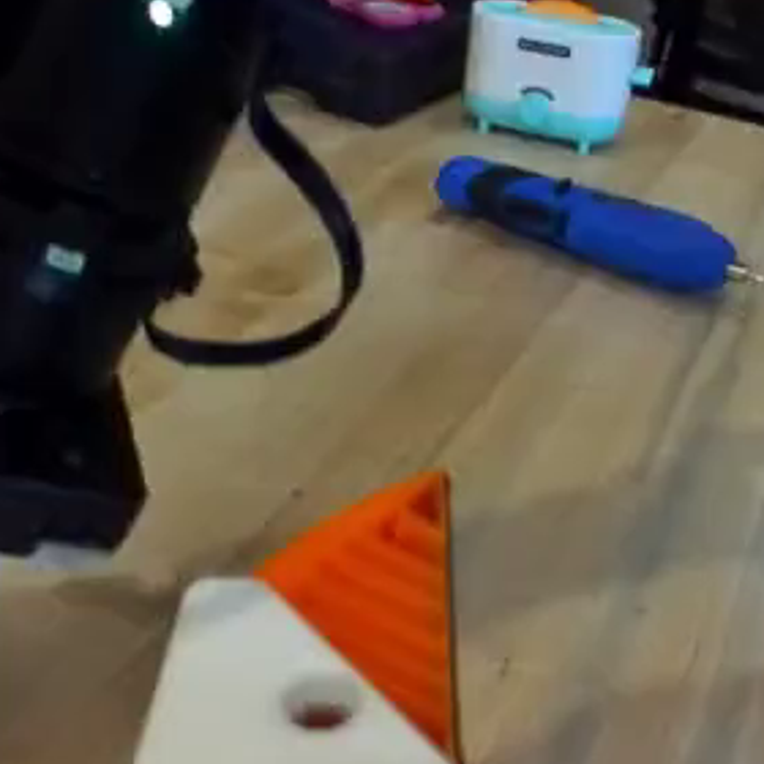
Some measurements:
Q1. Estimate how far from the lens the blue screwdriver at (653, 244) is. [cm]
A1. 60.5 centimeters

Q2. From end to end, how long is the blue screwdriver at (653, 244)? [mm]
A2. 219 millimeters

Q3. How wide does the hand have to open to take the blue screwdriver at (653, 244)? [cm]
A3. 4.1 centimeters

